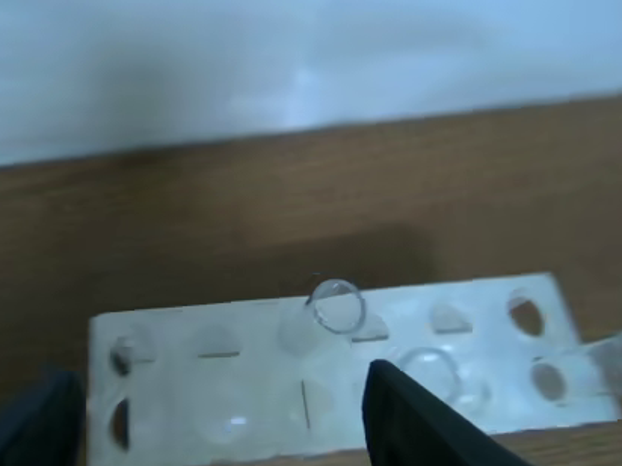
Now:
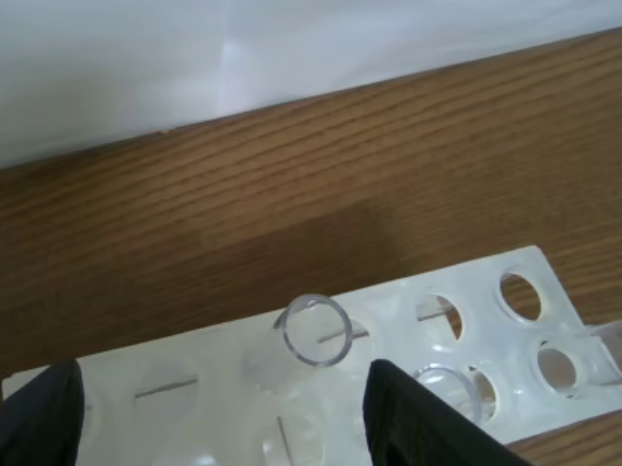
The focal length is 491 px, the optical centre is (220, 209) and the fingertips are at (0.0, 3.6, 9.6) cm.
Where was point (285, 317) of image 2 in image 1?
[314, 296]
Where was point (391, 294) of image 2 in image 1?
[410, 298]
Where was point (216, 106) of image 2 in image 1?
[283, 122]
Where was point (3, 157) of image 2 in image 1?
[99, 146]
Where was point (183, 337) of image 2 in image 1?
[232, 305]
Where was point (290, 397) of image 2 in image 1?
[314, 364]
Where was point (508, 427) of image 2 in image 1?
[497, 421]
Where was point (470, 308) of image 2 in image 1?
[478, 319]
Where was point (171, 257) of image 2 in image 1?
[226, 247]
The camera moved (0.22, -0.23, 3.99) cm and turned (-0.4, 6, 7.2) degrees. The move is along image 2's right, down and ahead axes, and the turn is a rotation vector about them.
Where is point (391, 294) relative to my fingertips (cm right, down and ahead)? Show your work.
Match in image 1: (410, 298)
Lens distortion: small
With the camera's turn undone = (410, 298) rotated by (0.4, -6, -7.2) degrees = (362, 271)
Shift in x = 362 - 391 = -29 px
Pixels from centre = 362 - 220 = 142 px
Depth = (focal length × move right - pixels from centre × move ahead) / shift = (491 × 0.22 - 142 × 3.99) / (-29) = (108.02 - 566.58) / (-29) = -458.56 / (-29) = 15.8 cm
Right of the camera = (x - centre x) × depth / focal length = (391 - 220) × 15.8 / 491 = 5.5 cm
Down from the camera = (y - centre y) × depth / focal length = (294 - 209) × 15.8 / 491 = 2.7 cm
Offset = (right, down, depth) - fingertips = (5.5, 2.7, 15.8) - (0.0, 3.6, 9.6) = (5.5, -0.9, 6.2) cm
If I closed now, would that point be between the fingertips? no
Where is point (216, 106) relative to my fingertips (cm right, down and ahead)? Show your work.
Match in image 1: (283, 122)
Lens distortion: small
With the camera's turn undone = (283, 122) rotated by (0.4, -6, -7.2) degrees = (220, 115)
Shift in y = 115 - 106 = 9 px, too small to triangulate
Estimated depth ≈ 28.5 cm
Right of the camera = (x - centre x) × depth / focal length = (216 - 220) × 28.5 / 491 = -0.2 cm
Down from the camera = (y - centre y) × depth / focal length = (106 - 209) × 28.5 / 491 = -6.0 cm
Offset = (right, down, depth) - fingertips = (-0.2, -6.0, 28.5) - (0.0, 3.6, 9.6) = (-0.2, -9.6, 18.9) cm
If I closed now, would that point be between the fingertips? no
